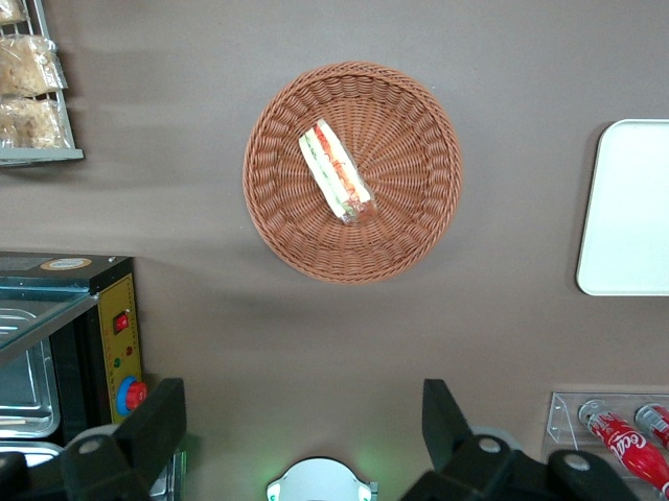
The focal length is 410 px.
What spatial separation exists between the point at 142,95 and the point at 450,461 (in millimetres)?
623

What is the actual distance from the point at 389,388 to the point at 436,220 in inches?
12.02

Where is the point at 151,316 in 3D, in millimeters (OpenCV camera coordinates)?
(-301, 99, 653)

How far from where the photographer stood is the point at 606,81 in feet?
1.85

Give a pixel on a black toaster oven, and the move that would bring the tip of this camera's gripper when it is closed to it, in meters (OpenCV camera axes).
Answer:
(63, 344), offset (-0.339, 0.062, 0.352)

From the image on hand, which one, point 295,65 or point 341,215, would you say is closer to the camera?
point 341,215

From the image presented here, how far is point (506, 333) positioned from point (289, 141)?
0.46 m

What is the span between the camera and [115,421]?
577 millimetres

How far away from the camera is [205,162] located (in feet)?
1.94

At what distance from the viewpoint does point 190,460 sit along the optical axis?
724 millimetres

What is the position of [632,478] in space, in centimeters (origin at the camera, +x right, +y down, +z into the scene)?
(52.7, 39.7, 72.2)

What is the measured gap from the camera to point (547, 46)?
55.3cm

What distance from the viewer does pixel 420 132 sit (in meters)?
0.56

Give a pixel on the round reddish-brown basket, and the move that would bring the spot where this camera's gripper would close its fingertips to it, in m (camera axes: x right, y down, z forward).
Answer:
[407, 208], offset (0.114, -0.122, 0.431)

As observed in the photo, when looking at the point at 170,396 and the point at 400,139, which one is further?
the point at 400,139

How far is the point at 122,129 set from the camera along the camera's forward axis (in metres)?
0.58

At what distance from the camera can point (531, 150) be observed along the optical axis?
0.59 meters

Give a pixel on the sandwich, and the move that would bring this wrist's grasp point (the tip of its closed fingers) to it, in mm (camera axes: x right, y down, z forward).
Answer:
(335, 172), offset (9, -155, 335)

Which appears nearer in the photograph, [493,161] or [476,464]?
[476,464]

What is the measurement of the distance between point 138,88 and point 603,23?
645 mm

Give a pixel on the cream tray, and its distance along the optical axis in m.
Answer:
(632, 208), 0.609 m
